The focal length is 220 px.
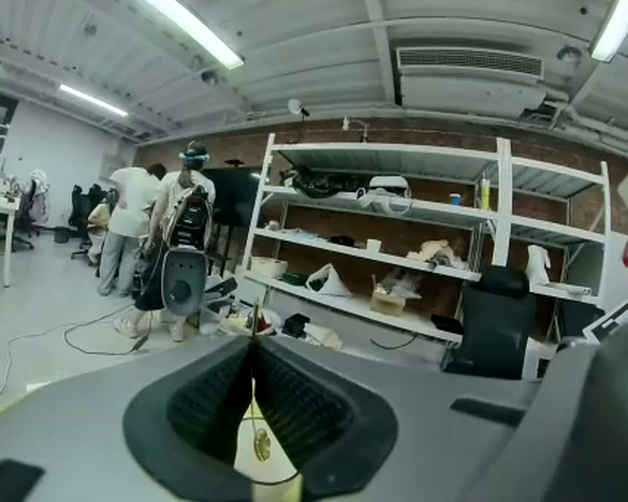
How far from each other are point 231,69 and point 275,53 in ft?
2.424

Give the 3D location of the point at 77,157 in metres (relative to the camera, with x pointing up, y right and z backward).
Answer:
(2.274, -5.720, -3.200)

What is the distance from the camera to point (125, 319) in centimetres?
147.3

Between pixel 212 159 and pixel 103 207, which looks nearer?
pixel 103 207

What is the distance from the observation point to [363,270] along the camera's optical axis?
2.499 metres

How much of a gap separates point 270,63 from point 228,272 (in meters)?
2.905

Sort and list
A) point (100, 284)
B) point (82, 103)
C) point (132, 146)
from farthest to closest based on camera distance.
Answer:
1. point (132, 146)
2. point (82, 103)
3. point (100, 284)

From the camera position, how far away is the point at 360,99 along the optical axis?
2844 mm

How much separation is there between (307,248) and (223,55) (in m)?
2.337

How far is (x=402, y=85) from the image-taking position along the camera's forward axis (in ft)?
6.559

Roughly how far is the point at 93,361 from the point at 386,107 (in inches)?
148.51

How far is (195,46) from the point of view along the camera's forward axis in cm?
183.1

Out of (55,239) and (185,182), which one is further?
(55,239)

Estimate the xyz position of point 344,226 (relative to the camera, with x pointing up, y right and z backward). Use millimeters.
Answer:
(277, 353, -2639)

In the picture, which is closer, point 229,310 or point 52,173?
point 229,310

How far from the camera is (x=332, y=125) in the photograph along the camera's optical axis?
283.6 centimetres

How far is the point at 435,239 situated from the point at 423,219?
24.2 cm

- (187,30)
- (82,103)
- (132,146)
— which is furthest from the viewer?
(132,146)

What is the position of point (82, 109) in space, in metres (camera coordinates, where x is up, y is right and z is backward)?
(3.241, -5.044, -2.667)

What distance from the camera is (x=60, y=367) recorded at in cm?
74.7

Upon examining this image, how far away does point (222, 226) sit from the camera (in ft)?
9.645

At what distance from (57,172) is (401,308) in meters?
7.078

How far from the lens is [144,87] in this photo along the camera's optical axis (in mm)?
2524
